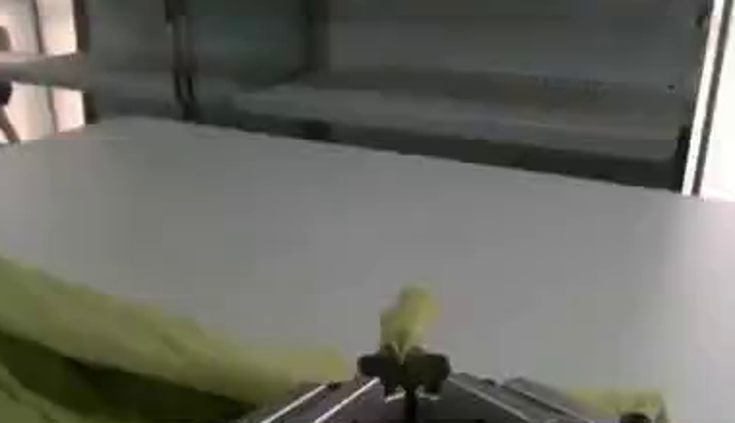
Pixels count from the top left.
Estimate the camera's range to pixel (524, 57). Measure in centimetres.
142 centimetres
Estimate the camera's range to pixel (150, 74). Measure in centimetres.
170 centimetres
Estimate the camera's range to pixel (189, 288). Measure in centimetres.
45 centimetres
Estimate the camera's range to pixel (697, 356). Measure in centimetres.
35 centimetres
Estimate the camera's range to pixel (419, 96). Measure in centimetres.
133 centimetres
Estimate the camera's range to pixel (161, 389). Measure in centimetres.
33 centimetres
